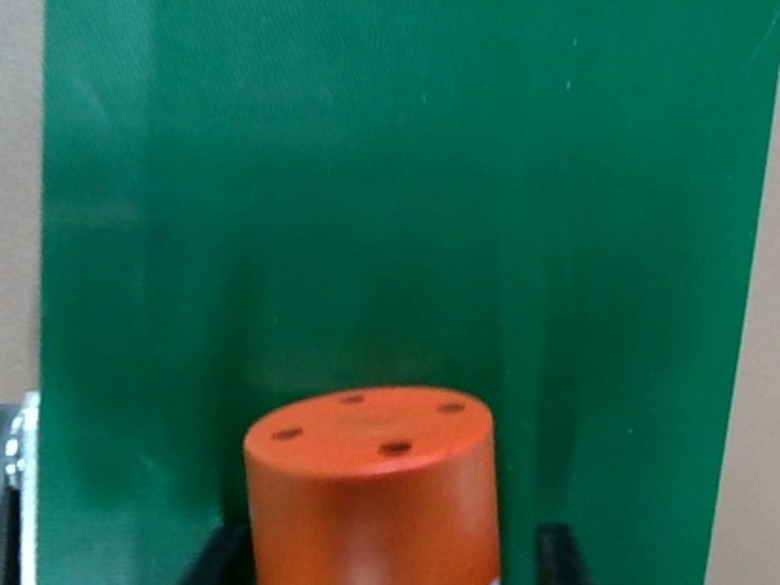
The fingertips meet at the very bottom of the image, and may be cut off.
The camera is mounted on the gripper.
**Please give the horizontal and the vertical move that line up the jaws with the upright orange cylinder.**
Left by 0.0 cm, up by 3.0 cm

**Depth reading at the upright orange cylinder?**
11.1 cm

